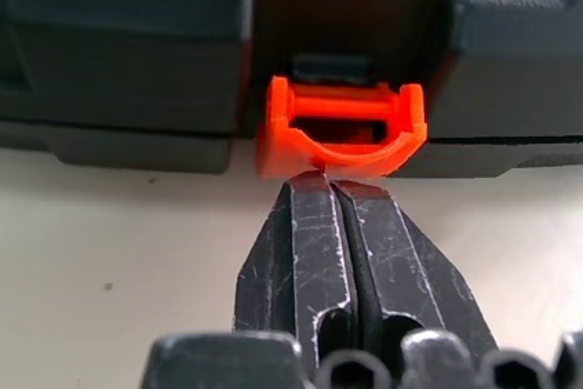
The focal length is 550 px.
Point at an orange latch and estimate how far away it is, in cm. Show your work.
Location: (357, 131)
Endpoints: (264, 126), (426, 128)
Apparent size = sqrt((426 - 264)^2 + (128 - 126)^2) = 162 px
Physical size: about 2.8 cm
Depth = focal length * physical size / apparent size = 550 * 2.8 / 162 = 9.5 cm
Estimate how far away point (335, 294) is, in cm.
6.4
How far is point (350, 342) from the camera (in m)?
0.066
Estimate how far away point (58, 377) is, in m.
0.112
